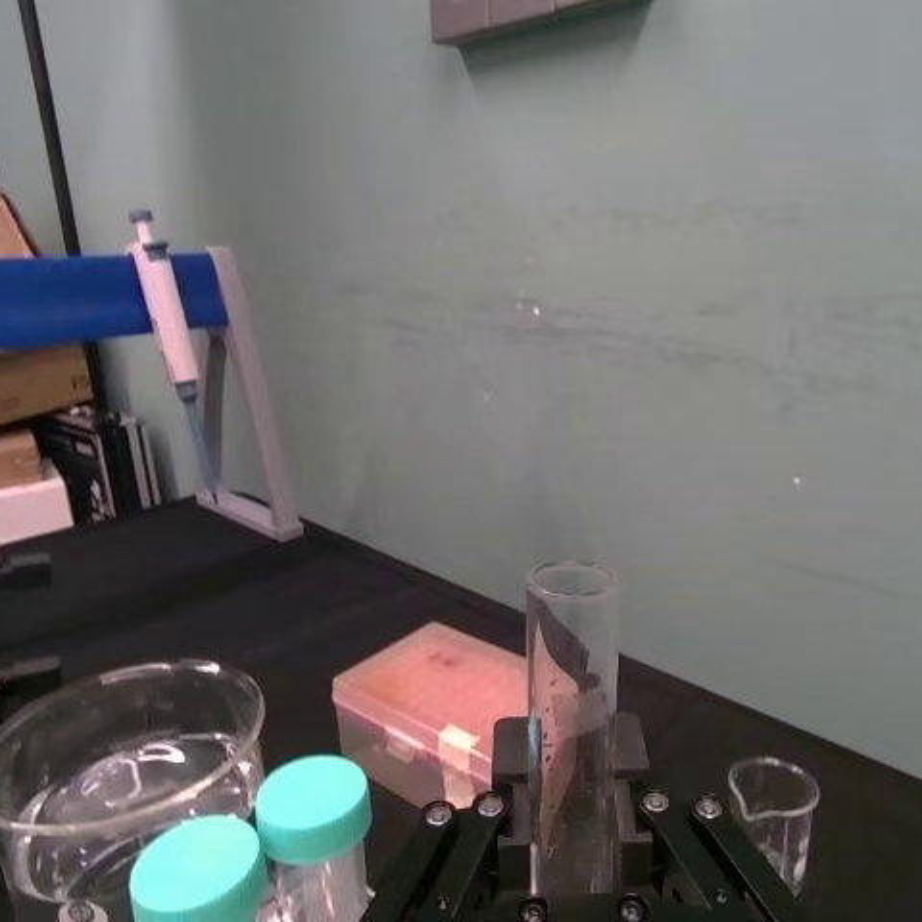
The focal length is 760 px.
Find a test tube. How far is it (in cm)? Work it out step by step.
Location: (312, 807)
Edge pixels: (260, 838), (363, 838)
Size in pixels = 363 - 260 = 103 px
Actual size: about 3.0 cm
Depth = focal length * actual size / size in pixels = 760 * 3.0 / 103 = 22.1 cm
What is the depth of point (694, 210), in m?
0.713
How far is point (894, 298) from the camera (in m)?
0.616
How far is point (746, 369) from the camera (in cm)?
71.7
